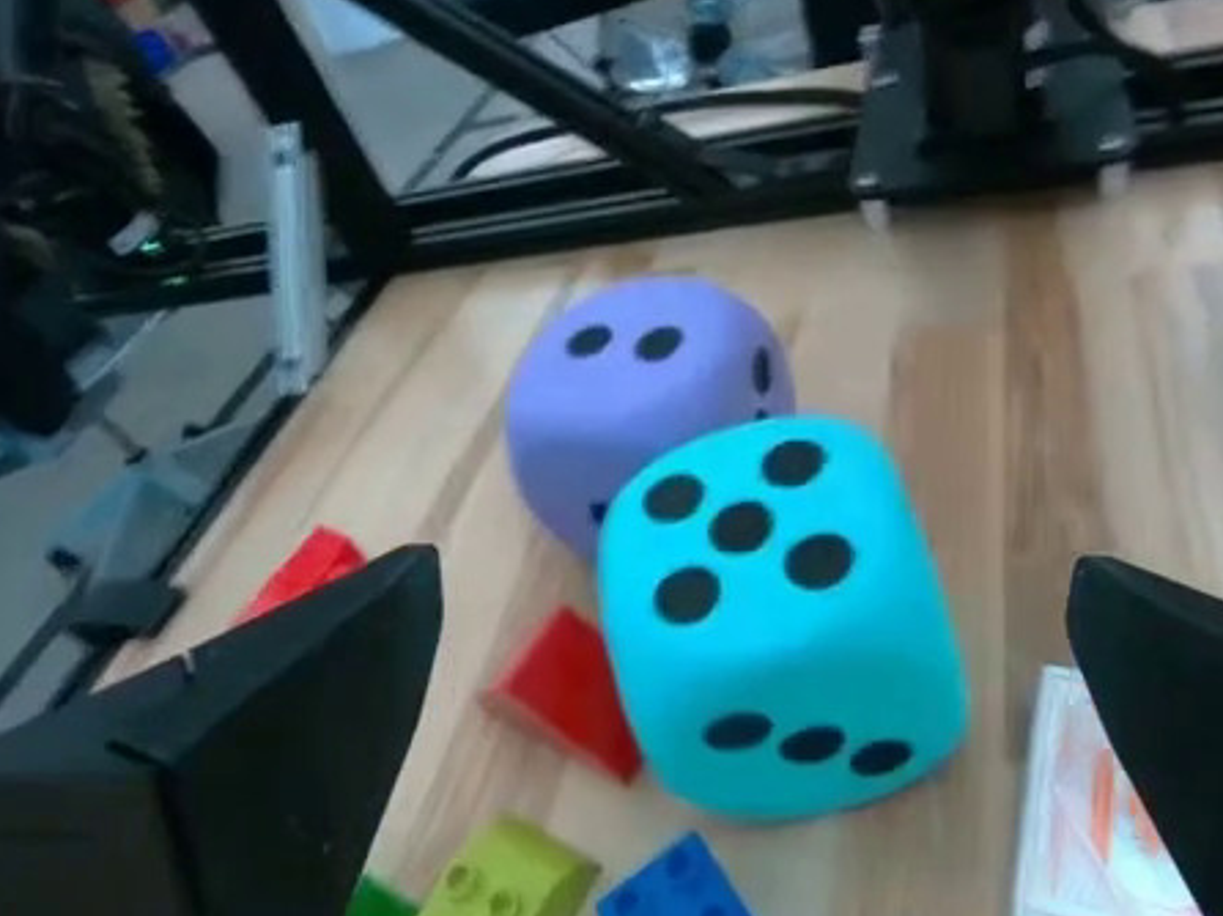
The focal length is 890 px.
Trimming the picture strip by strip from its bottom, does the teal die at (774,607) survive longer than the large purple dotted die at (654,366)? no
Reading the picture upward from its lower edge, which comes last, the large purple dotted die at (654,366) or the teal die at (774,607)? the large purple dotted die
